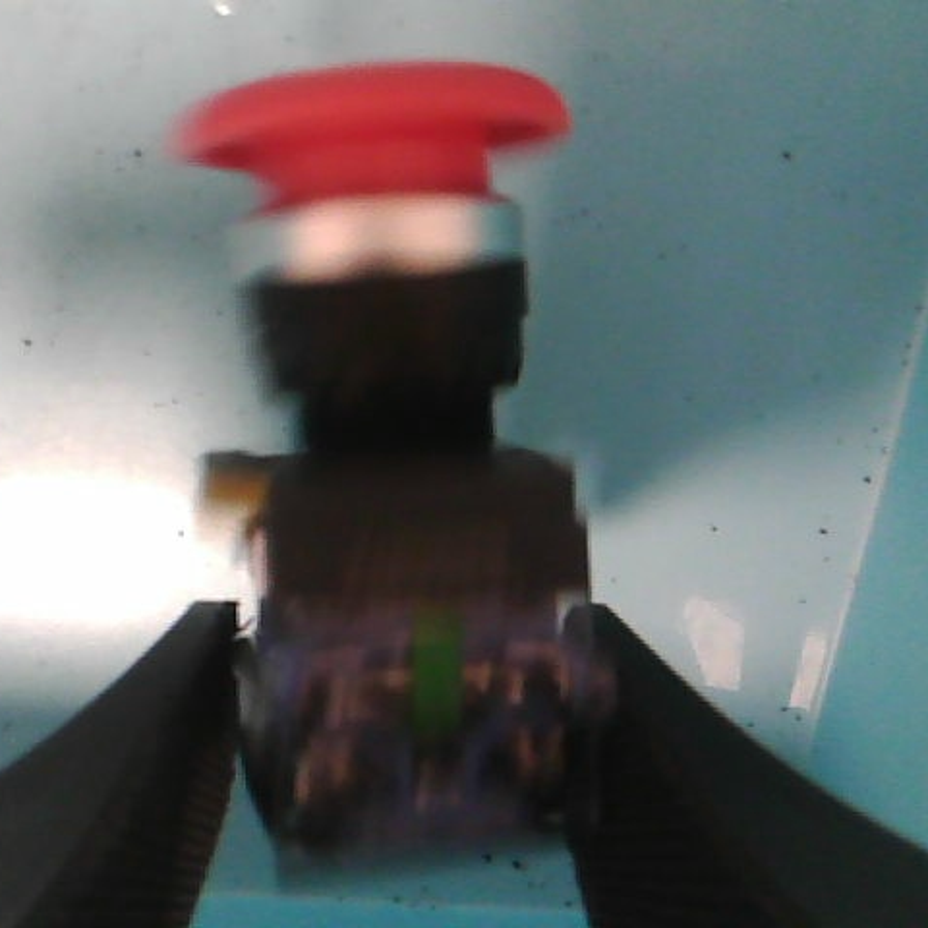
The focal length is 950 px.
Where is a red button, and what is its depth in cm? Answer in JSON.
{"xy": [410, 126], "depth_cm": 10.1}
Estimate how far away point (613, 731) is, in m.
0.09
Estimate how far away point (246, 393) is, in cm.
14.8
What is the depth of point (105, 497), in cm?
15.2
